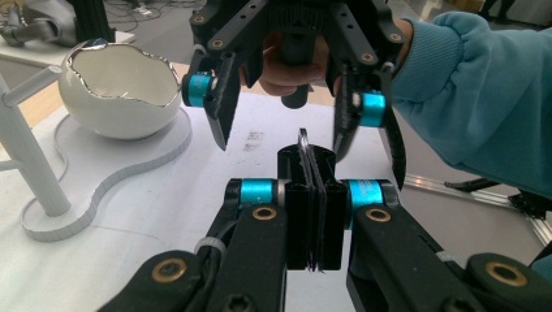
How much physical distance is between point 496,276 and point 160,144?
371mm

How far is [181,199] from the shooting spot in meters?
0.32

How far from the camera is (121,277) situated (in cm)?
25.0

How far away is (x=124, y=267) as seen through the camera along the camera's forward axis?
0.26 m

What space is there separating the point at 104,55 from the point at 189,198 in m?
0.21

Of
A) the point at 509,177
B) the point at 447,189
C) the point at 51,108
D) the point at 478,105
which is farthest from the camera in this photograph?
the point at 447,189

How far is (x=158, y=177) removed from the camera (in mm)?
344

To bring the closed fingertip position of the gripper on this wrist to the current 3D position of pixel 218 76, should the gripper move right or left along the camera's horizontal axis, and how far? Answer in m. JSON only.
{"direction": "left", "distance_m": 0.037}

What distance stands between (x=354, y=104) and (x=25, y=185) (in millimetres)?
360

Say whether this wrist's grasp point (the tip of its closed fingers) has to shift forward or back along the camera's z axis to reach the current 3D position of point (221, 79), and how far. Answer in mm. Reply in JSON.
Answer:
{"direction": "forward", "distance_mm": 20}

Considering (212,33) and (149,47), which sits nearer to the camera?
(212,33)

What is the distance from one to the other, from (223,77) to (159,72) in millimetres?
300

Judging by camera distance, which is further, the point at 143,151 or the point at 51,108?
the point at 51,108

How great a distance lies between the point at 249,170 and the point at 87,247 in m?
0.19

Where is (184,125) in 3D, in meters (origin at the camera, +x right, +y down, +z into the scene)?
(-0.133, -0.044, 0.408)

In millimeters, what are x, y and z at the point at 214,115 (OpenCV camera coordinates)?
(-29, -19, 132)

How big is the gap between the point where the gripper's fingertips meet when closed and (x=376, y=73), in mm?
67

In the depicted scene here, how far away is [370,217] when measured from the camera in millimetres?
72

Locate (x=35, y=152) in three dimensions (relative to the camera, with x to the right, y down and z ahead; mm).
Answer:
(-197, -3, 229)

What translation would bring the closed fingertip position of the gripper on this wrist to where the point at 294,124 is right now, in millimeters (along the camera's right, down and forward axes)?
(22, -62, 368)

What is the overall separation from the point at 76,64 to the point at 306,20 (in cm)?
27.9

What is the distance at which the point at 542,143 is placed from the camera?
10.26 inches

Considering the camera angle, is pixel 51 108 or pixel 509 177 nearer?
pixel 509 177

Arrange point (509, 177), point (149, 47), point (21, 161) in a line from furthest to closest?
point (149, 47) > point (509, 177) > point (21, 161)

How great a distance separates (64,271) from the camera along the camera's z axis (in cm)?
24.5

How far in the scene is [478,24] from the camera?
24.5cm

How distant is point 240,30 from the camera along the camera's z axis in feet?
0.44
